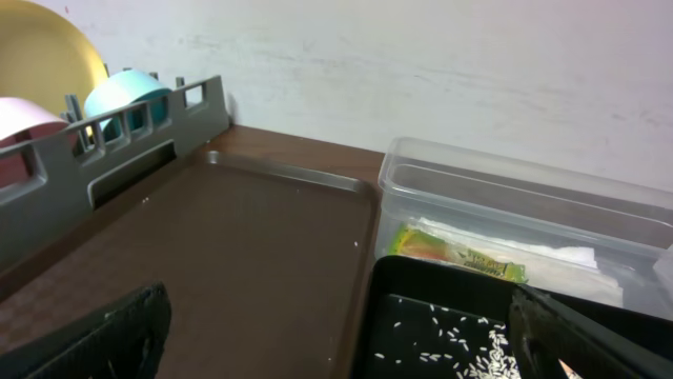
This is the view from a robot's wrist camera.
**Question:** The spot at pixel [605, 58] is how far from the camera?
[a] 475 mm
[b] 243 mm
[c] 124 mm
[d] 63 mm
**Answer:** [a] 475 mm

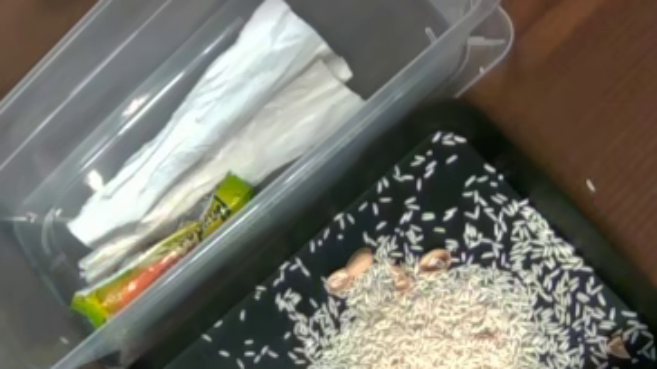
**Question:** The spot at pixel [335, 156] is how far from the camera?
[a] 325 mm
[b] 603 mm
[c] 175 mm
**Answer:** [a] 325 mm

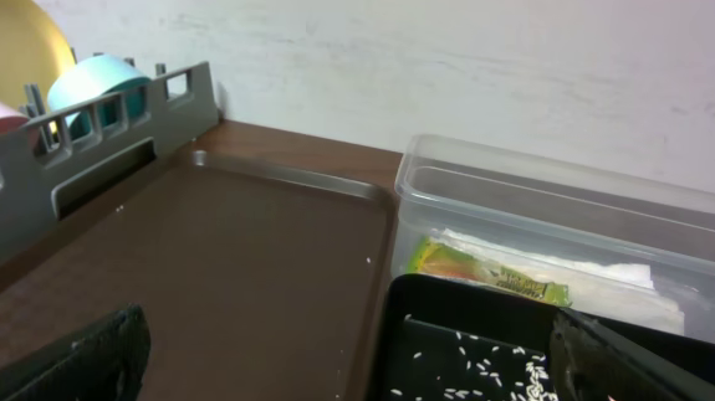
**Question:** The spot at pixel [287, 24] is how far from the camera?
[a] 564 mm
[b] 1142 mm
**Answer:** [a] 564 mm

